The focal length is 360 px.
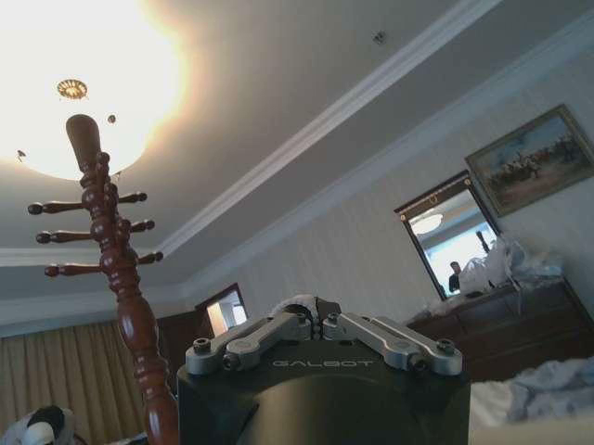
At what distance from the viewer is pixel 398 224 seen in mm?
3587

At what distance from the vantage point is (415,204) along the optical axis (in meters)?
3.45

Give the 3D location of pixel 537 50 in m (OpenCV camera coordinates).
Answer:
(1.997, -1.430, 2.935)

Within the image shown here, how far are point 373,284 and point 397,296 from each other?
0.890ft

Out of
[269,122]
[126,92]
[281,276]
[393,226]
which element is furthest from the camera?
[281,276]

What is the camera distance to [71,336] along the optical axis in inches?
179.99

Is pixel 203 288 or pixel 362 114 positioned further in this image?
pixel 203 288

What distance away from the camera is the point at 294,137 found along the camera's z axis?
3081 millimetres

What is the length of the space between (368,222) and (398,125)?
1.03 metres

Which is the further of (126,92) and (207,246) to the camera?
(207,246)

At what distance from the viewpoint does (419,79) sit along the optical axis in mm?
2737

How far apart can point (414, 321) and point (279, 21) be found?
2416 millimetres

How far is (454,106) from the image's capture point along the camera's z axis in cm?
328.7

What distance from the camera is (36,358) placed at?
13.800 feet

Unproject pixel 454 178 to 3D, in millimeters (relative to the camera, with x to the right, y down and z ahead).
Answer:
(1453, -424, 3260)

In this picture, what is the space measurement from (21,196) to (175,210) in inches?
50.78

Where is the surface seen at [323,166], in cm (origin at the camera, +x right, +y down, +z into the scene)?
(29.3, -56.7, 349.3)

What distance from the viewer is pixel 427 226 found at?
338.9cm

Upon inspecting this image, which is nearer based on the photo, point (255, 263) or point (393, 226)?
point (393, 226)

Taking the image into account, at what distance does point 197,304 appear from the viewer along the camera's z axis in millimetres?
5293

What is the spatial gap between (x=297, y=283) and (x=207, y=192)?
1561 millimetres

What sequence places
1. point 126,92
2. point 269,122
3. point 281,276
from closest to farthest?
point 126,92, point 269,122, point 281,276

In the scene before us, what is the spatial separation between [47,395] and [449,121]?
5.20 meters
